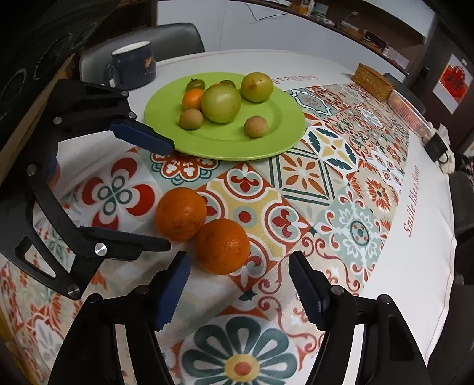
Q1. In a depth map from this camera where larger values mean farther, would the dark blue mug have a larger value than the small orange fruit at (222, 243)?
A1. Yes.

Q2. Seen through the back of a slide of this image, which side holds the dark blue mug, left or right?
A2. Right.

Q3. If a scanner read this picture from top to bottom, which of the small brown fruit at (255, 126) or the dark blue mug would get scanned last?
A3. The small brown fruit.

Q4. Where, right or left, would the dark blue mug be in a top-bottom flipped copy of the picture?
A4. Left.

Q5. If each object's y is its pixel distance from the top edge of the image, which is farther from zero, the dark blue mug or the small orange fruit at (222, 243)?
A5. The small orange fruit.

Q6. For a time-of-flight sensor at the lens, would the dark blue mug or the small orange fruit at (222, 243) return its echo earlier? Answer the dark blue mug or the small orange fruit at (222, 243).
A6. The small orange fruit.

